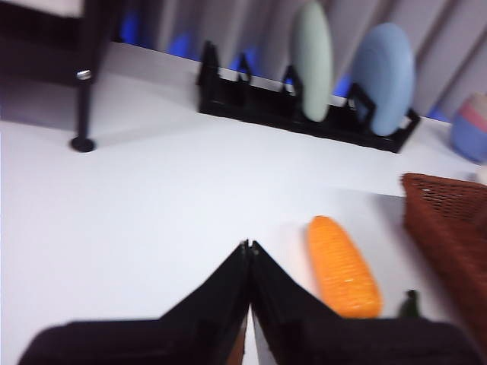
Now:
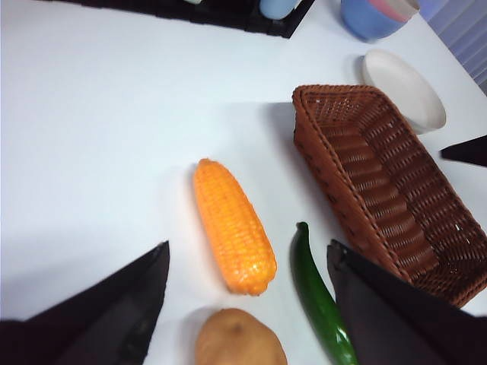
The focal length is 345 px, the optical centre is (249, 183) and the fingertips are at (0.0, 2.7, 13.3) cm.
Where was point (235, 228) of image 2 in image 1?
[343, 262]
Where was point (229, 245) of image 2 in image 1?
[336, 275]
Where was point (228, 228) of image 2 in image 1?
[336, 261]
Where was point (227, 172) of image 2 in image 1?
[338, 223]
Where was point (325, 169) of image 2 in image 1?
[437, 246]
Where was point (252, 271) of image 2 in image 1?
[358, 298]
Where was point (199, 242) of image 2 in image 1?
[309, 279]
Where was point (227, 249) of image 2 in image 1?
[334, 278]
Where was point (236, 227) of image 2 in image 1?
[344, 261]
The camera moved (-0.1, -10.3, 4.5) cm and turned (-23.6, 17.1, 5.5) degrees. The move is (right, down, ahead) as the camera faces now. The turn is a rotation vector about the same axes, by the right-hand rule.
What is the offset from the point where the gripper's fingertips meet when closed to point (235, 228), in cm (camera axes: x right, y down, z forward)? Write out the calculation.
In image 1: (343, 262)
Lens distortion: small
Corrected for the turn = (343, 262) rotated by (23.6, -17.1, -5.5) degrees = (236, 113)
Parallax in y = 113 - 228 = -115 px
Pixels from centre = 113 - 183 = -70 px
Depth = (focal length · move down - pixels from centre · move ahead) / parallax = (345 · (-10.3) - (-70) · 4.5) / (-115) = (-3553.5 - (-315)) / (-115) = -3238.5 / (-115) = 28.2 cm
Right of the camera = (x - centre x) · depth / focal length = (235 - 249) · 28.2 / 345 = -1.1 cm
Down from the camera = (y - centre y) · depth / focal length = (228 - 183) · 28.2 / 345 = 3.7 cm
Offset = (right, down, depth) - fingertips = (-1.1, 3.7, 28.2) - (0.0, 2.7, 13.3) = (-1.1, 1.0, 14.9) cm
Between the fingers? no
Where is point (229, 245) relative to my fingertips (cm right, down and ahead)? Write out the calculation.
In image 1: (336, 275)
Lens distortion: small
Corrected for the turn = (336, 275) rotated by (23.6, -17.1, -5.5) degrees = (231, 126)
Parallax in y = 126 - 245 = -119 px
Pixels from centre = 126 - 183 = -57 px
Depth = (focal length · move down - pixels from centre · move ahead) / parallax = (345 · (-10.3) - (-57) · 4.5) / (-119) = (-3553.5 - (-256.5)) / (-119) = -3297 / (-119) = 27.7 cm
Right of the camera = (x - centre x) · depth / focal length = (229 - 249) · 27.7 / 345 = -1.6 cm
Down from the camera = (y - centre y) · depth / focal length = (245 - 183) · 27.7 / 345 = 5.0 cm
Offset = (right, down, depth) - fingertips = (-1.6, 5.0, 27.7) - (0.0, 2.7, 13.3) = (-1.6, 2.3, 14.4) cm
Between the fingers? no
